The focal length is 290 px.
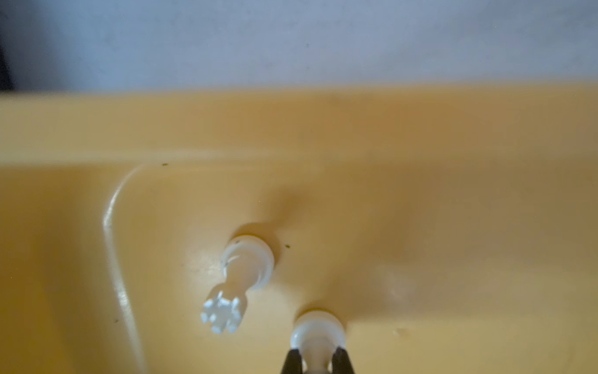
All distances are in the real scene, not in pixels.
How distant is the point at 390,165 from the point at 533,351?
3.41 inches

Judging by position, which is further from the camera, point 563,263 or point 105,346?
point 105,346

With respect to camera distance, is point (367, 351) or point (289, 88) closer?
point (289, 88)

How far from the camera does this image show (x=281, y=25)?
82 mm

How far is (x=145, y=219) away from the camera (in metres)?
0.102

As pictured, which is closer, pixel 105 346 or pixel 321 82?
pixel 321 82

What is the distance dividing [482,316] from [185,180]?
111 mm

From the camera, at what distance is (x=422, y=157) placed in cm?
8.5

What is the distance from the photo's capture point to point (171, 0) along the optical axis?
8.4 cm

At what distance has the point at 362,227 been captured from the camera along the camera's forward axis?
9.4cm

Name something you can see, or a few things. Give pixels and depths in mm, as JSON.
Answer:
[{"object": "yellow tray", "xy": [494, 267], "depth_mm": 93}]

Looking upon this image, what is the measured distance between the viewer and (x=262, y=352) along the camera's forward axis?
11.5cm

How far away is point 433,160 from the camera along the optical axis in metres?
0.085

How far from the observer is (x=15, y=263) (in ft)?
0.277

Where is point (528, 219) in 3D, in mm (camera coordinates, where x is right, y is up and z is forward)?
(71, -9, 87)

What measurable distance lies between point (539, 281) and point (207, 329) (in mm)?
120

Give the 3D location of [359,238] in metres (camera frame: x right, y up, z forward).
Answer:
(0.020, -0.016, 0.095)

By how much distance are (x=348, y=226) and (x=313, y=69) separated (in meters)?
0.046
